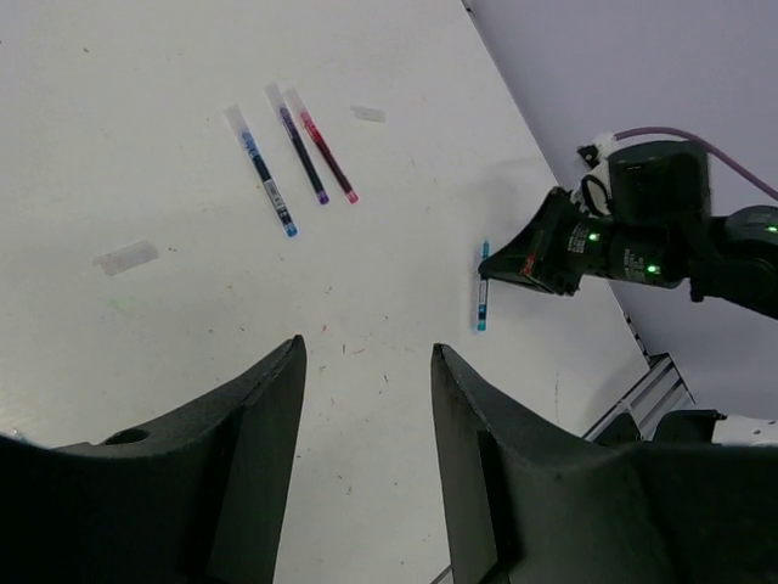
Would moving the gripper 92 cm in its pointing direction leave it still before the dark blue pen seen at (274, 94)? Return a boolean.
false
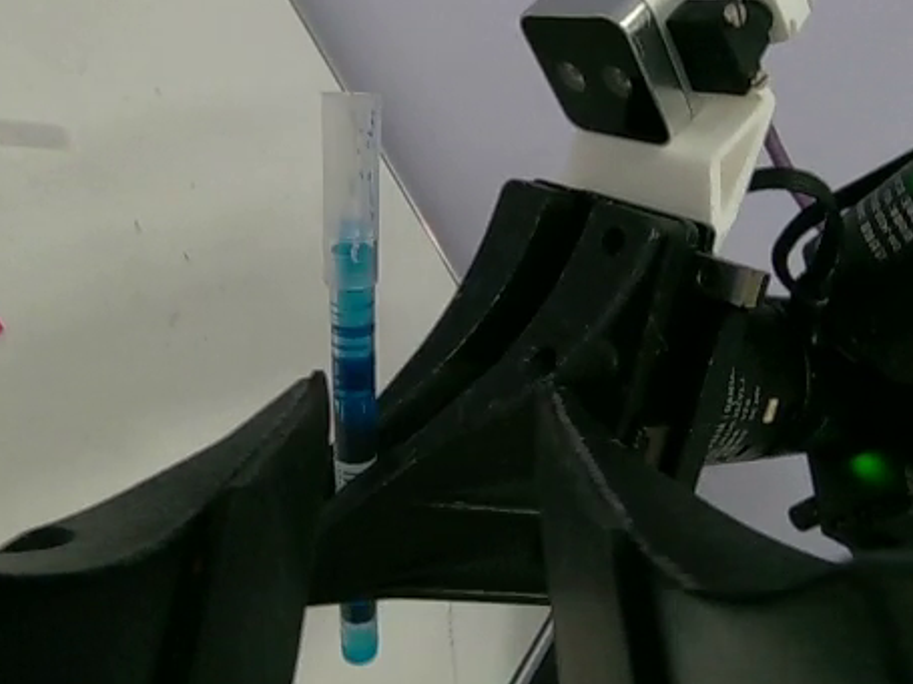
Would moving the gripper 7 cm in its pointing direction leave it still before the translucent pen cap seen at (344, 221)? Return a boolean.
false
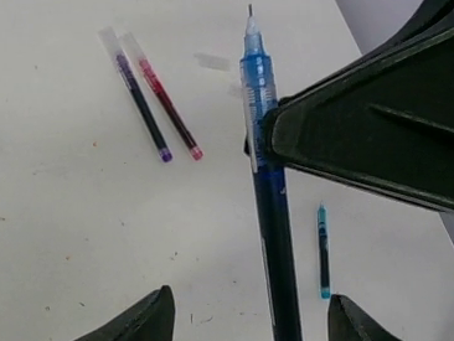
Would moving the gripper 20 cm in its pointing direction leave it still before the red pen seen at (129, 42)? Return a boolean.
true
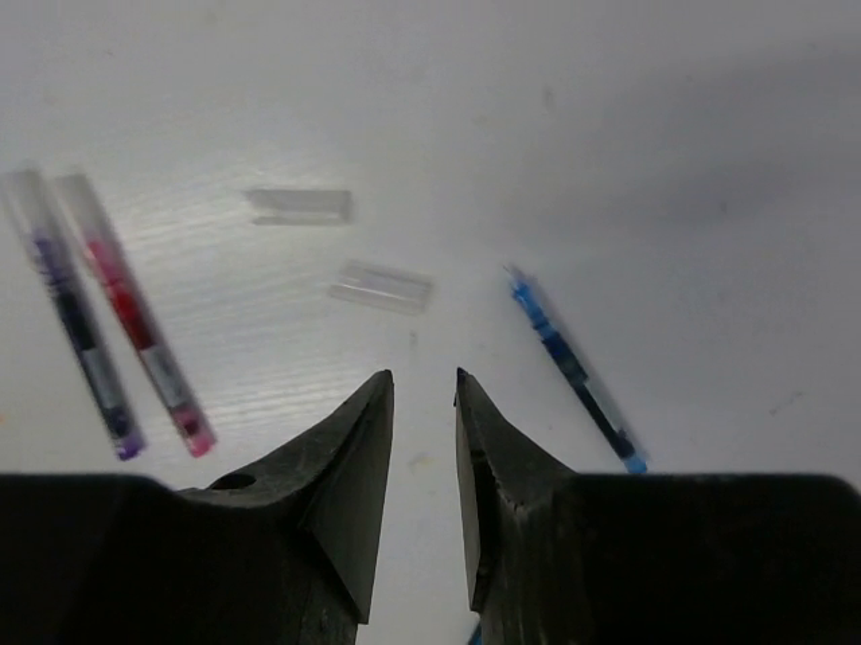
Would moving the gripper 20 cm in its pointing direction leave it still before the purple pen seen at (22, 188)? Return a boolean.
false
